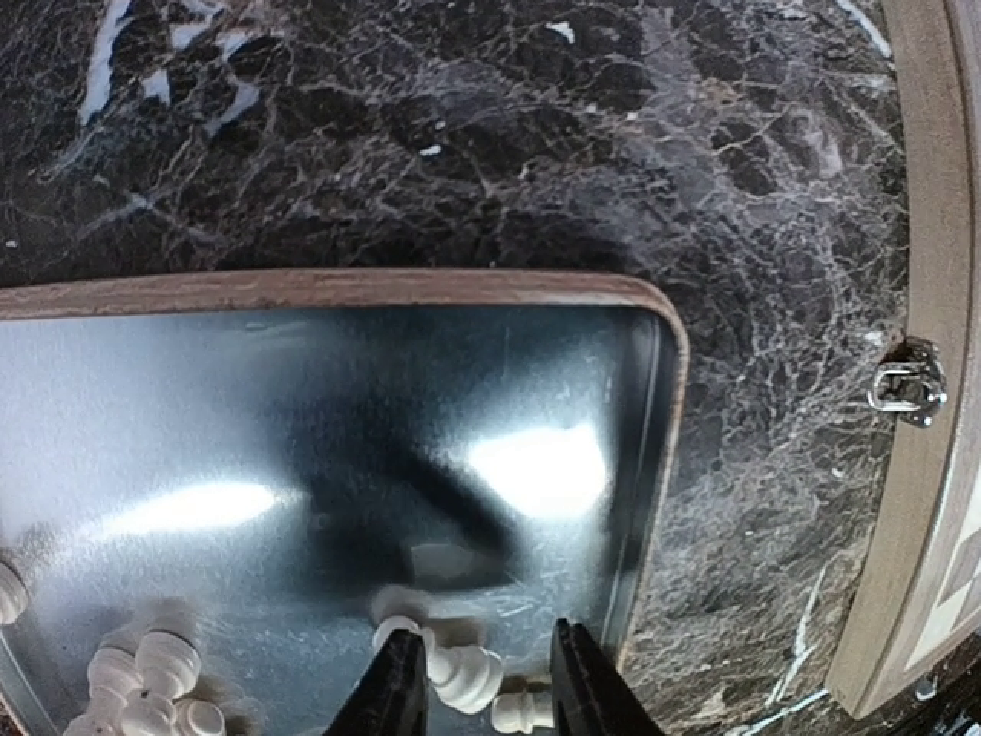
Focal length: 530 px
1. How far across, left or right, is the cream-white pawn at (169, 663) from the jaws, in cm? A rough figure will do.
left by 7 centimeters
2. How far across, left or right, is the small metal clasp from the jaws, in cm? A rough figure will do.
right by 13 centimeters
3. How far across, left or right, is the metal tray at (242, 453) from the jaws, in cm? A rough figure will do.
left by 5 centimeters
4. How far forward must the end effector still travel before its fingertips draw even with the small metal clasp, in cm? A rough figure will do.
5 centimeters
